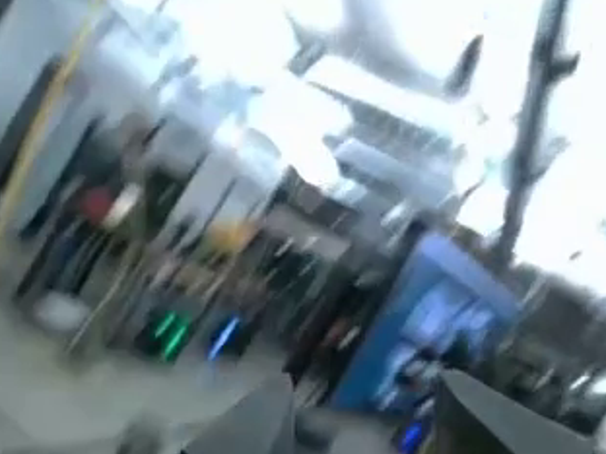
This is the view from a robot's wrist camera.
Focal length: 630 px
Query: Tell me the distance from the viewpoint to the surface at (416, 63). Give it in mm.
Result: Estimated at 4418mm.
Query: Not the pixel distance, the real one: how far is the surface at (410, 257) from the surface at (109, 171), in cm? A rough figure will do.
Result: I get 385cm.
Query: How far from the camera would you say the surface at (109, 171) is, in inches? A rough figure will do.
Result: Estimated at 187in.
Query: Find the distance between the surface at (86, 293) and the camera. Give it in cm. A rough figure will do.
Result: Approximately 477cm.
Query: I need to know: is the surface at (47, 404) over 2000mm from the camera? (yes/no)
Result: yes
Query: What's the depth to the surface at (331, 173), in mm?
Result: Roughly 5076mm.
